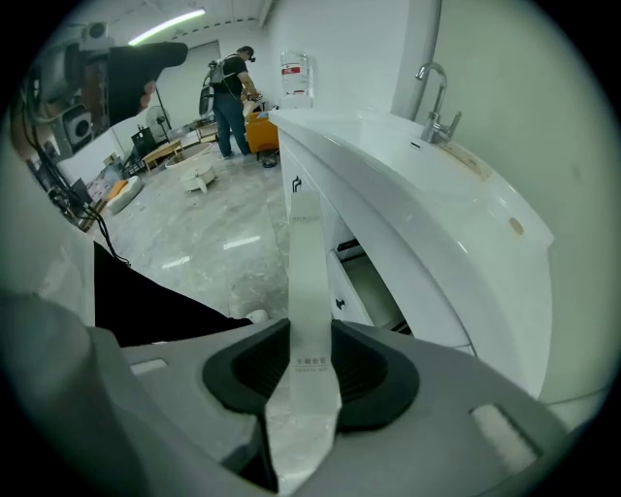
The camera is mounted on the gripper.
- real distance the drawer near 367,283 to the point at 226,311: 0.79 metres
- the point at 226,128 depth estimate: 1.59 metres
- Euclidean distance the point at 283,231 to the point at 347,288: 0.83 metres
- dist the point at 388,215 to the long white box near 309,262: 0.11 metres
